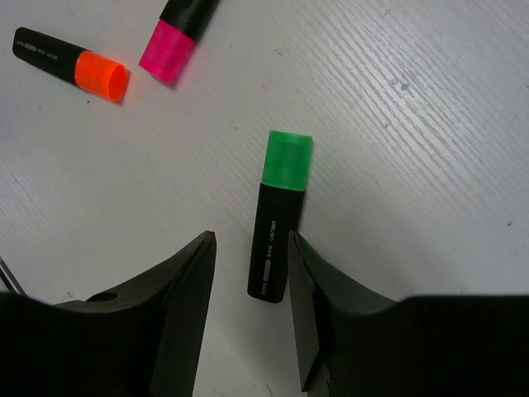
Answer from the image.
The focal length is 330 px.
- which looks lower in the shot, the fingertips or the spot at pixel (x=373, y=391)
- The spot at pixel (x=373, y=391).
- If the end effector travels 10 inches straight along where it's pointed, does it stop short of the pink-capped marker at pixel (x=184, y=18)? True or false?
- False.
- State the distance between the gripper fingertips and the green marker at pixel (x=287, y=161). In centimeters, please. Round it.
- Approximately 6 centimeters.
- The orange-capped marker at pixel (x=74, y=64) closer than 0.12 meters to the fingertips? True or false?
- False.
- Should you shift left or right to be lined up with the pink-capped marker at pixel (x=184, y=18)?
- Left!
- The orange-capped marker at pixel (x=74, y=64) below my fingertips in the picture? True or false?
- False.
